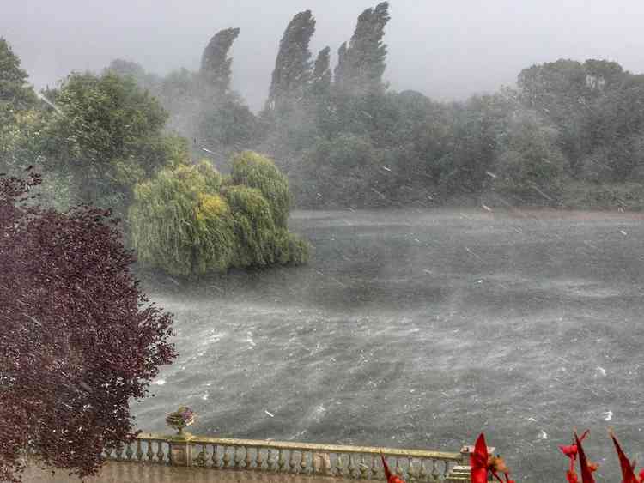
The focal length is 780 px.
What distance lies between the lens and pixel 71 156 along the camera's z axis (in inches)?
2179

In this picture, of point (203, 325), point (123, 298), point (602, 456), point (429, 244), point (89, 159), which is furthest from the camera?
point (429, 244)

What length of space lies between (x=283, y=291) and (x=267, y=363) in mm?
15384

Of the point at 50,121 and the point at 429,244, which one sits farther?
the point at 429,244

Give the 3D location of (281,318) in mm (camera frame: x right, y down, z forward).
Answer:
(-2255, 4272, 43344)

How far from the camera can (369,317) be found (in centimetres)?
4341

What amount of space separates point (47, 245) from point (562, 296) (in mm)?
38770

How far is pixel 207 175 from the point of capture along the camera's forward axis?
55.5m

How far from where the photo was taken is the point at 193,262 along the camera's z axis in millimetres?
52188

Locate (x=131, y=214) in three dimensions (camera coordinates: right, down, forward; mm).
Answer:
(-12856, -1857, 53000)

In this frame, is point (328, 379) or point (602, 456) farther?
point (328, 379)

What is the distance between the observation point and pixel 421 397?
97.2 ft

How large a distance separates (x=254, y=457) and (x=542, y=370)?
14591 mm

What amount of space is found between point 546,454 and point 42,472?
14372 mm

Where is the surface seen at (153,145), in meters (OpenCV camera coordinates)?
(-12.57, -7.16, 58.41)

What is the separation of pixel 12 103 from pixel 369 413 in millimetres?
51804

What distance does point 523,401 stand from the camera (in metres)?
28.9

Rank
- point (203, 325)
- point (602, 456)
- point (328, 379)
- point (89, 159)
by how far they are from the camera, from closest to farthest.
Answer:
point (602, 456) → point (328, 379) → point (203, 325) → point (89, 159)

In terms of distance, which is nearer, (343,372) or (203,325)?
(343,372)

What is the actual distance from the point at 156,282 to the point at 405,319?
17921mm

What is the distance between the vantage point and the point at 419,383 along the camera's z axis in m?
31.5

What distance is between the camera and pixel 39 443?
13.8 meters

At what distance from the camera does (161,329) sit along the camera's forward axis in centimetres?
1577
